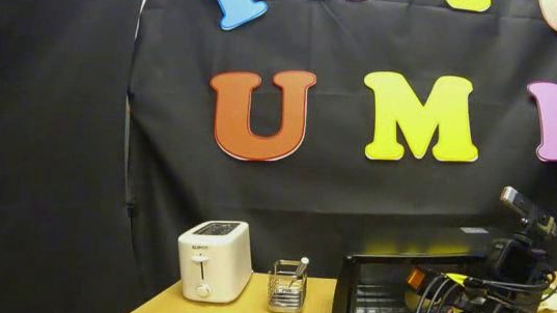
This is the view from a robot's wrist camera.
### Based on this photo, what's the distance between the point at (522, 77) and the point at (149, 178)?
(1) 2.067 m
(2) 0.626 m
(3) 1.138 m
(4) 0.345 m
(3) 1.138 m

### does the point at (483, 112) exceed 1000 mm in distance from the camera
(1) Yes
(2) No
(2) No

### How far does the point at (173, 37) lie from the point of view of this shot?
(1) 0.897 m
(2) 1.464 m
(1) 0.897 m

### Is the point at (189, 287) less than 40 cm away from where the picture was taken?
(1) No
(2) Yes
(1) No

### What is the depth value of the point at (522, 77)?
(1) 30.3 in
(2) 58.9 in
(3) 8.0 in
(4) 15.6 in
(1) 30.3 in

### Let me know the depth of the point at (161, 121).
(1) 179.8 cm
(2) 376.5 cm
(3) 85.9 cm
(3) 85.9 cm

